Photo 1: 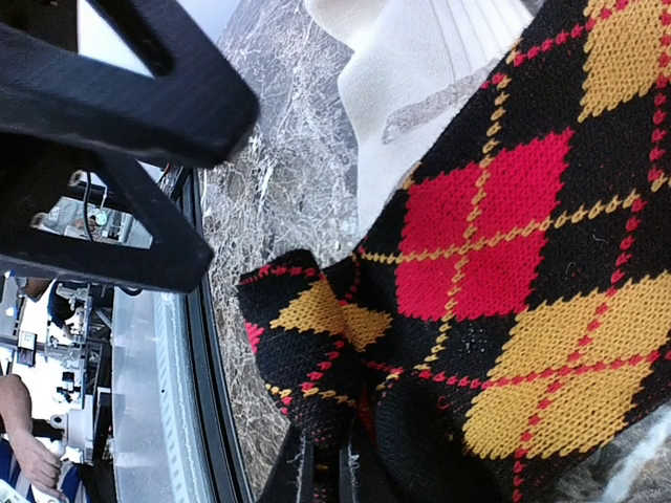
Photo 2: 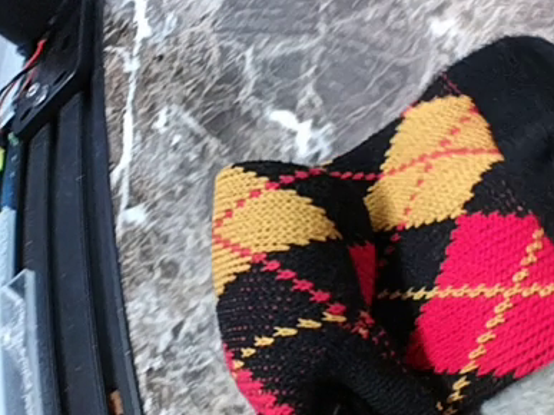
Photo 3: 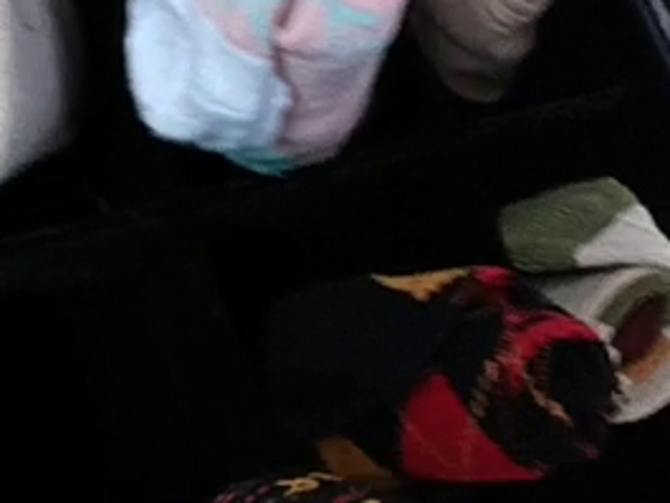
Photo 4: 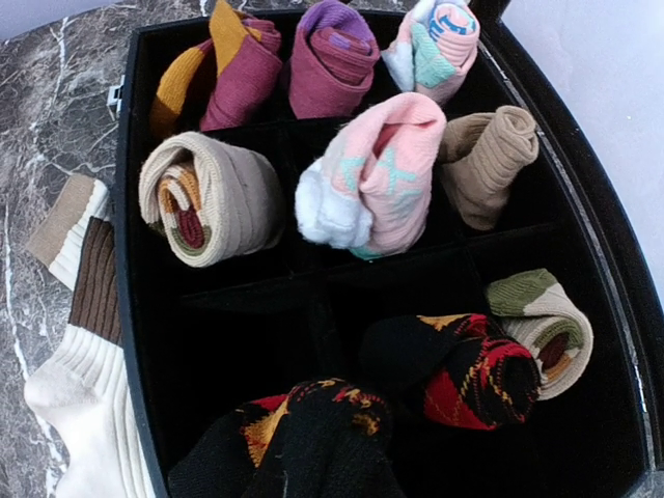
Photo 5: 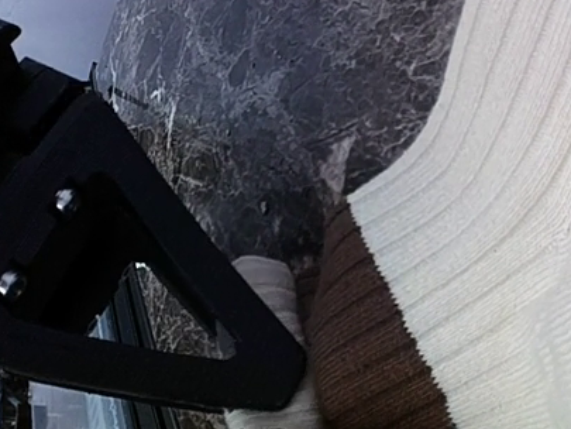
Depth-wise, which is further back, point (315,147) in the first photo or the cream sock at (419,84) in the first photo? point (315,147) in the first photo
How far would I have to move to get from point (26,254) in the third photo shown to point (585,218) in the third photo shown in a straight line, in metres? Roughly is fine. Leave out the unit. 0.14
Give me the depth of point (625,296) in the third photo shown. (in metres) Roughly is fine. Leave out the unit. 0.20
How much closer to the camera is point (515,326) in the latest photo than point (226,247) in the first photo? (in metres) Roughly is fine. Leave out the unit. 0.15
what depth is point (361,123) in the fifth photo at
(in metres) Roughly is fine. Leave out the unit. 0.12
